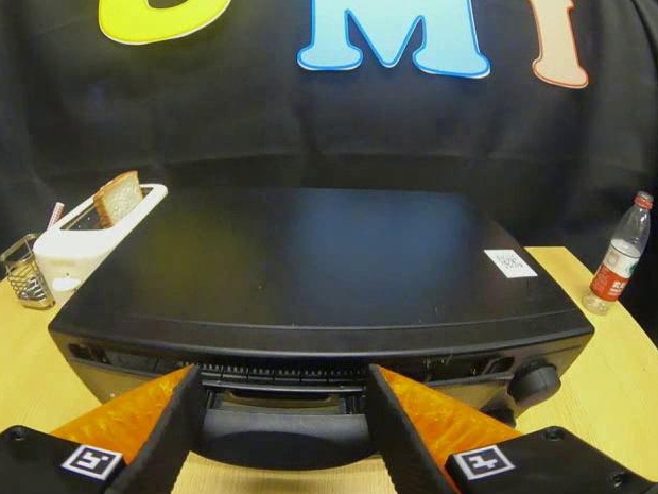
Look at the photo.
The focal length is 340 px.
### Checking: how far is the small white label at (x=509, y=263) from my camera right now? Answer in inches.
Approximately 8.7in.

### What distance is there between the toaster oven at (x=315, y=276) and the round black knob at (x=535, y=380)? Answer in inches.
Approximately 6.2in.

### Give the depth of the point at (x=26, y=116) relative to the camera. Answer in inches.
Approximately 17.8in.

### Distance, the point at (x=479, y=373) to the small white label at (x=509, y=263)? Answer in inches.
Approximately 3.9in.

### The point at (x=32, y=112) or the toaster oven at (x=315, y=276): which one is nearer the camera?
The toaster oven at (x=315, y=276).

### Can you tell how far the point at (x=479, y=373) is from the camera? Answer in inches.
Approximately 6.3in.

### If I drew a straight line from the point at (x=564, y=113) to the point at (x=70, y=41), how long would it be? Answer in inches.
Approximately 40.7in.

